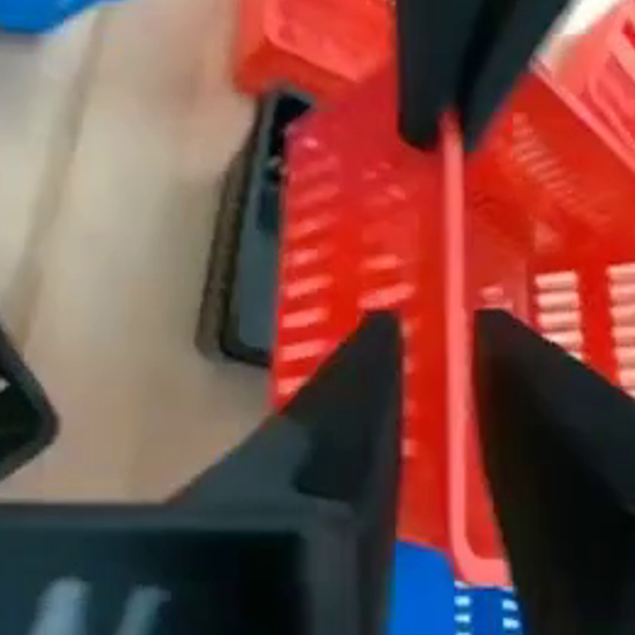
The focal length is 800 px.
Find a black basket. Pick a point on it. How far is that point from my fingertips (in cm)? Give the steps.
Where the fingertips would meet: at (444, 342), depth ≈ 10.9 cm
Black basket: at (235, 338), depth ≈ 27.4 cm
Forward = object depth - fingertip depth = 27.4 - 10.9 = 16.5 cm
Right of the fingertips ≈ -5.6 cm
Down from the fingertips ≈ 2.7 cm
Total distance = √(forward² + right² + down²) = √(16.5² + (-5.6)² + 2.7²) = 17.6 cm
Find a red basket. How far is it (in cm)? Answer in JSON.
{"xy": [316, 8], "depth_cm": 41.8}
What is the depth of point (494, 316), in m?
0.10
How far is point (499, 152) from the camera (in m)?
0.22
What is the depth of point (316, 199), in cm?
17.6
